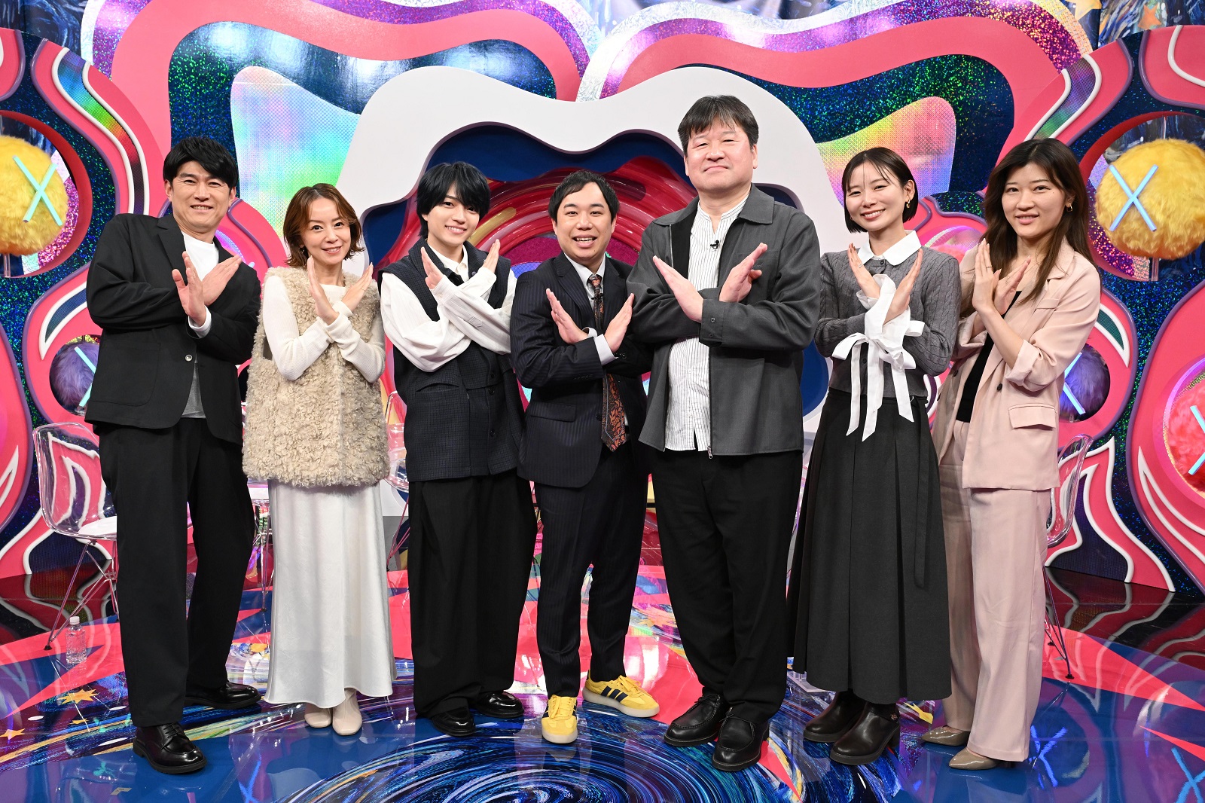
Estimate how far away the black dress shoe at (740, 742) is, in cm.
288.5
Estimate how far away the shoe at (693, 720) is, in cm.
298.3
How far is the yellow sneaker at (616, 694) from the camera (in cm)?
319.6
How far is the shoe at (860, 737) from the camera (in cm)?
287.7
